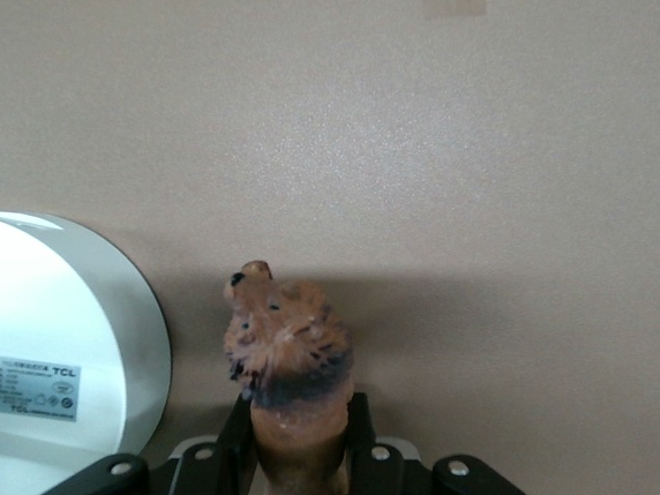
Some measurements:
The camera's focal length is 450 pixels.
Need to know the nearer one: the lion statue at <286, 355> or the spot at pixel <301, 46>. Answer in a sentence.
The lion statue at <286, 355> is closer to the camera.
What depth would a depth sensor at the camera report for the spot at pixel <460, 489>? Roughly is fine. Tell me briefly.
Roughly 0.10 m from the viewpoint.
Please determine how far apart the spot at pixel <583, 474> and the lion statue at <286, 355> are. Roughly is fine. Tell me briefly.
About 0.14 m, straight-line.
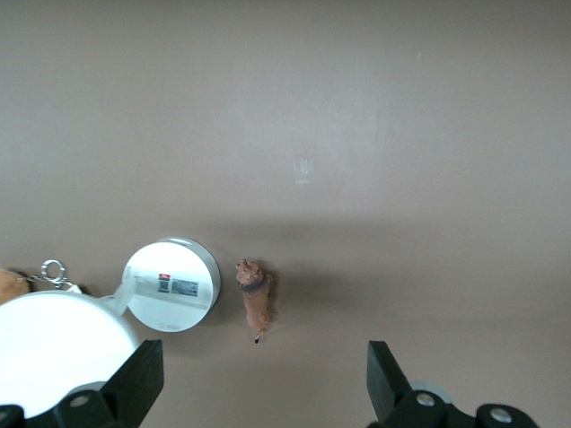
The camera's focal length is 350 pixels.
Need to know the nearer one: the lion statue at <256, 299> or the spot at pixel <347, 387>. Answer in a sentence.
The lion statue at <256, 299> is closer to the camera.
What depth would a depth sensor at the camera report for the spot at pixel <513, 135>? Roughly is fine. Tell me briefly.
Roughly 0.42 m from the viewpoint.
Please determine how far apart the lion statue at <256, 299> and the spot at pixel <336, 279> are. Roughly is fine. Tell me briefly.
About 0.11 m, straight-line.
